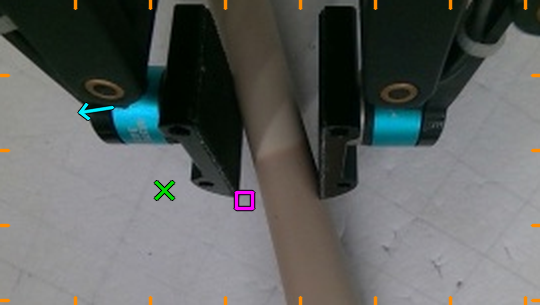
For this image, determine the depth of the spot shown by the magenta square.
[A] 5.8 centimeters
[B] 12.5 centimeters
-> [B]
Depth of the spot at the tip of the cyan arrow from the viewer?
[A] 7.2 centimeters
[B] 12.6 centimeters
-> [B]
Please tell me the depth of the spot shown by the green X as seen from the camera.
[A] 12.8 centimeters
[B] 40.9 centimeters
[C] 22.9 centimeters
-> [A]
